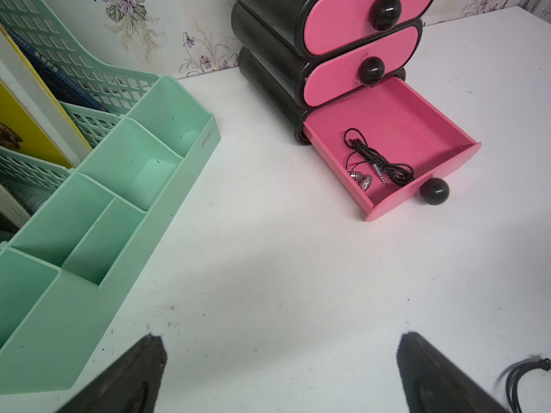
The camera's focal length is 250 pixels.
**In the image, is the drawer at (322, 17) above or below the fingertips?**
Above.

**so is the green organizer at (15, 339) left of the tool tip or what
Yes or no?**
Yes.

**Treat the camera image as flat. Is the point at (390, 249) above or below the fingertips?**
Above.

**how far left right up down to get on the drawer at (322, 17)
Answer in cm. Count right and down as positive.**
[3.8, -12.8]

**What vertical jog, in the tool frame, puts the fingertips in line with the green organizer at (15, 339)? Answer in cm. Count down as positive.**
6.9

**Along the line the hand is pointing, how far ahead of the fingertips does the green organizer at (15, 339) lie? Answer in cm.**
5.3

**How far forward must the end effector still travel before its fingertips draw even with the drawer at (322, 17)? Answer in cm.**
22.1

